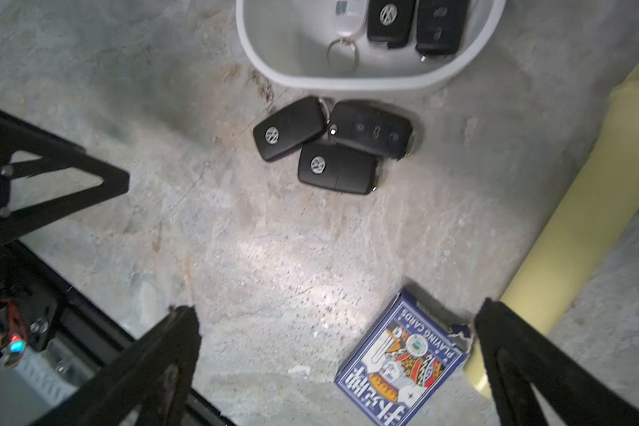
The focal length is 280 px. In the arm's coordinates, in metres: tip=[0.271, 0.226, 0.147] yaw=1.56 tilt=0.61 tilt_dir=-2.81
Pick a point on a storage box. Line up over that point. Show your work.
Storage box: at (288, 38)
Where the gripper would land: (373, 283)
Offset right in the image ~ -0.072 m
Offset up in the image ~ 0.200 m
Image right, in the arm's axes = (cos(yaw), sin(yaw)) = (cos(1.56), sin(1.56)) = (0.011, 1.000)
Image up, in the arm's axes = (-sin(yaw), cos(yaw)) = (-1.000, 0.011)
Move = offset right * image right + offset up * image up = -0.072 * (0.011, 1.000) + 0.200 * (-1.000, 0.011) = (-0.201, -0.070) m
Target = tip + move = (0.271, 0.226) + (-0.201, -0.070) = (0.070, 0.156) m
Length of the move = sqrt((-0.201)**2 + (-0.070)**2) = 0.213 m
Lined up already (within 0.02 m)? 0.213 >= 0.02, so no
